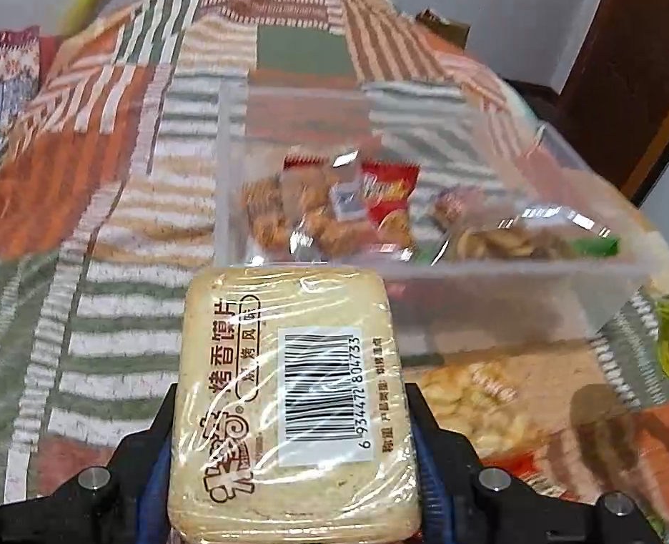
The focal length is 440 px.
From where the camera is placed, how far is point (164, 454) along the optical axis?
84mm

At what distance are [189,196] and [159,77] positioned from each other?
0.179 metres

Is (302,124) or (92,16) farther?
(92,16)

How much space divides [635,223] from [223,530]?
1.644 feet

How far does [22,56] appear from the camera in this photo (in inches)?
25.36

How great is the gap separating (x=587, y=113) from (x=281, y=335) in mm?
2450

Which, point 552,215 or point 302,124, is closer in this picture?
point 552,215

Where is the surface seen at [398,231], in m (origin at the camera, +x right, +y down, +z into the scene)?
(0.034, -0.021, 0.228)

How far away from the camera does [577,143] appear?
204.2 cm

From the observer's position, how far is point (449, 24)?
4.399 feet

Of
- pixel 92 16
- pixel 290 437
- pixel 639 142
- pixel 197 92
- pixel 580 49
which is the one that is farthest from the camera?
pixel 580 49

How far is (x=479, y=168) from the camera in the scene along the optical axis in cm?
38.8

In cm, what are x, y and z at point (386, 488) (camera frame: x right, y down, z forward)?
(1.2, 4.5, 8.4)

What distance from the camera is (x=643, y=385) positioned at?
237 millimetres

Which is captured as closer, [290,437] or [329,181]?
[290,437]

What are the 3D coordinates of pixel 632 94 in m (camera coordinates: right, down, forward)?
(1.454, -0.852, 1.636)

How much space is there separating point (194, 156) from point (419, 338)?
23.2 centimetres

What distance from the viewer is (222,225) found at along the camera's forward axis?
167mm

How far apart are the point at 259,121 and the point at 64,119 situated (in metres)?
0.211

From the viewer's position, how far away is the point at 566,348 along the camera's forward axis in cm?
25.5

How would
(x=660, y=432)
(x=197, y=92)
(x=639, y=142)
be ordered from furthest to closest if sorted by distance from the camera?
1. (x=639, y=142)
2. (x=197, y=92)
3. (x=660, y=432)

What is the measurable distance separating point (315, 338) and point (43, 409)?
0.156 m

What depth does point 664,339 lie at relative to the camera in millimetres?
156
